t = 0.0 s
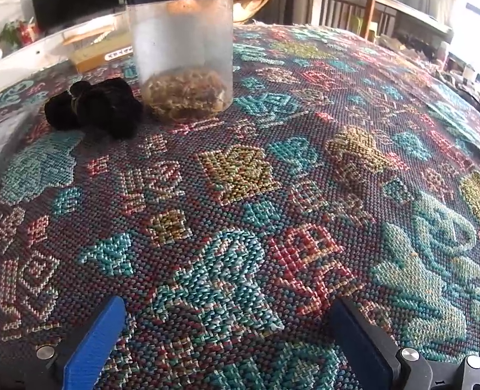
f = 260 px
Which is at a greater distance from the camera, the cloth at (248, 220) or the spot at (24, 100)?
the spot at (24, 100)
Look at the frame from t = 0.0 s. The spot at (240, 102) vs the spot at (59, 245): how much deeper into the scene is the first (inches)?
approx. 4.3 in
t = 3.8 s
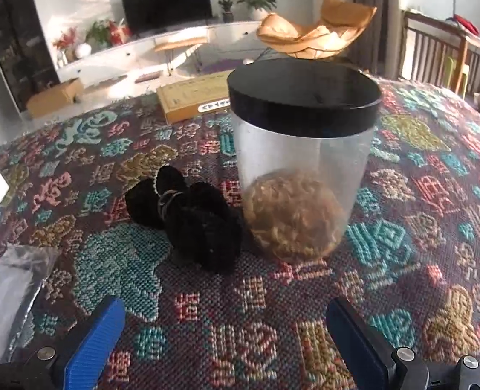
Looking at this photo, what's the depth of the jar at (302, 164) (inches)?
approx. 5.1 in
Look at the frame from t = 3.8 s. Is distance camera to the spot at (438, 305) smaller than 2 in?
no
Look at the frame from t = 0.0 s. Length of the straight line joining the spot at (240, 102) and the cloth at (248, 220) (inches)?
approx. 5.3 in
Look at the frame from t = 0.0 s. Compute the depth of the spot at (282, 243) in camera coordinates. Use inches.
approx. 5.2 in
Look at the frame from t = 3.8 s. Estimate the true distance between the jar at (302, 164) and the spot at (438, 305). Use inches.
approx. 5.7 in
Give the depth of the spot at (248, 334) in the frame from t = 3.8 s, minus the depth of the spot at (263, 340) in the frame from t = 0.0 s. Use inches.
1.9 in
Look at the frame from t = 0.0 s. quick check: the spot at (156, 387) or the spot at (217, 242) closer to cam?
the spot at (156, 387)
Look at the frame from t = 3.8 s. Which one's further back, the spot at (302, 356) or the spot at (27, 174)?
the spot at (27, 174)
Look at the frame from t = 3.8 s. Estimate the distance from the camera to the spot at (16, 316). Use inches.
approx. 5.9 in
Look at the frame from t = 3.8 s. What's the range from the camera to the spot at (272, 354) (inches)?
approx. 5.3 in
